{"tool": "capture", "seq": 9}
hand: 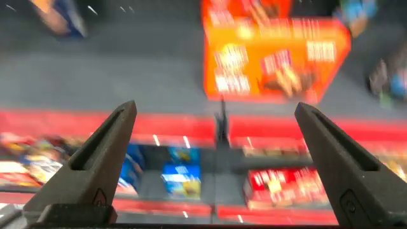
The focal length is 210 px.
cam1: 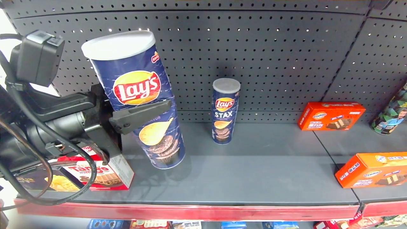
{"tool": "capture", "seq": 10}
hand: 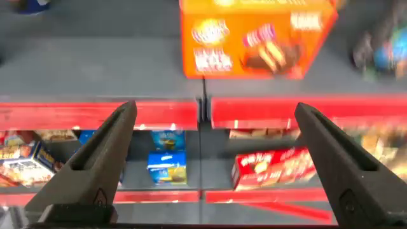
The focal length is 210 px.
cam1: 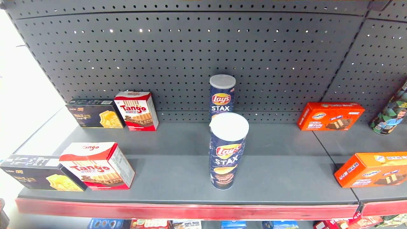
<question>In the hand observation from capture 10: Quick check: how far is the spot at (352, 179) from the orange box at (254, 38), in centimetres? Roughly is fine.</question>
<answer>24 cm</answer>
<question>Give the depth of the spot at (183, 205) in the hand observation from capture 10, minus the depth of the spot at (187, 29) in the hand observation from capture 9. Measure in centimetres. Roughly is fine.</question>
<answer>43 cm</answer>
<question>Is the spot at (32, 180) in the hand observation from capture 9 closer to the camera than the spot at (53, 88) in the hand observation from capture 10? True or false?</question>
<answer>False</answer>
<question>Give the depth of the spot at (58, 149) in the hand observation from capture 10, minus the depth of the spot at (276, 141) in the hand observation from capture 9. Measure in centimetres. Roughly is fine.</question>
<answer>34 cm</answer>
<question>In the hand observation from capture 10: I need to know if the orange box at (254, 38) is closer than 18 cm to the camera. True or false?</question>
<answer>False</answer>
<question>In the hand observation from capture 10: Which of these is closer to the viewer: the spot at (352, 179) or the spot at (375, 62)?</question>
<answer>The spot at (352, 179)</answer>
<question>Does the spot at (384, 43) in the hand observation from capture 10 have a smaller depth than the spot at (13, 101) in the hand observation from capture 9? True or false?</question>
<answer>True</answer>
